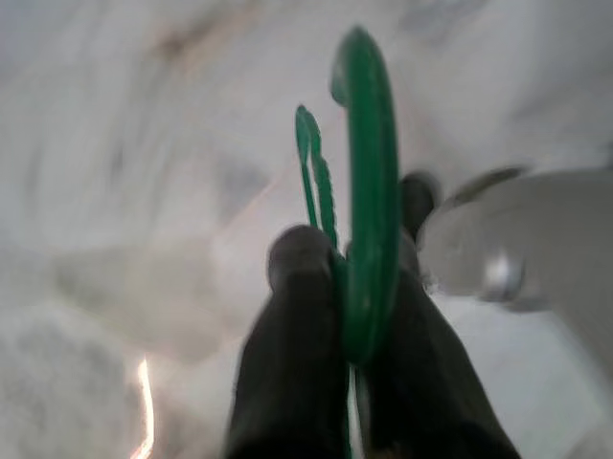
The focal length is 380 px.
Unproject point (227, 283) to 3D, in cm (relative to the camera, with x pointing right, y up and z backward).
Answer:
(-14.1, -9.3, -69.1)

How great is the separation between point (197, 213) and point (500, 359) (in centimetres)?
57.0

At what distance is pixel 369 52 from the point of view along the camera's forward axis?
6.4 cm

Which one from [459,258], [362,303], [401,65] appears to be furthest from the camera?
[401,65]

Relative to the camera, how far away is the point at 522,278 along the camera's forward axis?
227mm

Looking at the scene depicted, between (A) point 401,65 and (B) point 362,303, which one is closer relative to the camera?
(B) point 362,303

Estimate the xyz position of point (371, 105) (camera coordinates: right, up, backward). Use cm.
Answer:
(1.0, 2.0, -6.0)

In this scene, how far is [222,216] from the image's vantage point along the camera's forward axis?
65.6cm

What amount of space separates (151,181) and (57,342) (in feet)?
1.349

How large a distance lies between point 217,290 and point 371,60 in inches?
26.40

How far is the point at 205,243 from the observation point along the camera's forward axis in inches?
26.57

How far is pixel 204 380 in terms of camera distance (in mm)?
745

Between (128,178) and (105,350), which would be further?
(105,350)

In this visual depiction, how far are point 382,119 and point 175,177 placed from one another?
637 millimetres

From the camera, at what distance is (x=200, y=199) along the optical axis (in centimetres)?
65.3

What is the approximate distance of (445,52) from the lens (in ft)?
1.775

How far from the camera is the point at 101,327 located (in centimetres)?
75.1
